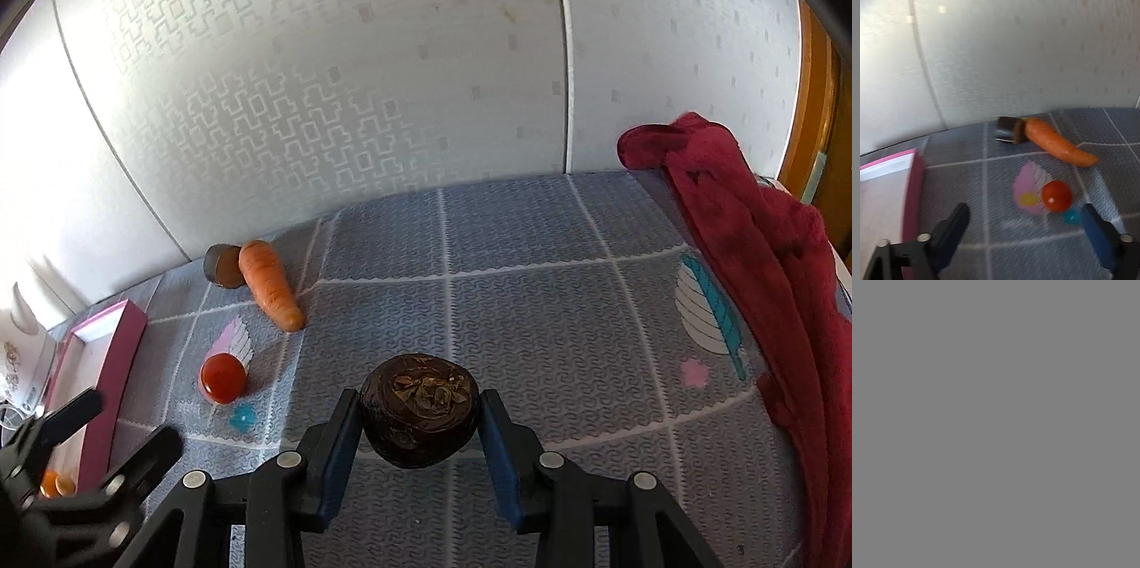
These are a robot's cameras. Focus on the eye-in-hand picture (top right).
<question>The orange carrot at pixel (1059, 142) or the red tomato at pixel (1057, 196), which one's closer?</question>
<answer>the red tomato</answer>
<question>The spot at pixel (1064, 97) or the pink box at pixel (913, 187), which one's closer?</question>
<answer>the pink box at pixel (913, 187)</answer>
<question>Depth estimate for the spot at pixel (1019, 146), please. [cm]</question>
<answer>20.7 centimetres</answer>
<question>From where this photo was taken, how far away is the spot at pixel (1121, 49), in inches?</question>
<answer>6.9 inches</answer>
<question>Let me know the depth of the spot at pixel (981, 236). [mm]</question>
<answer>128 millimetres</answer>
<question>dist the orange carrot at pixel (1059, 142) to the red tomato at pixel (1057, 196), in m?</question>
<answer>0.069 metres</answer>
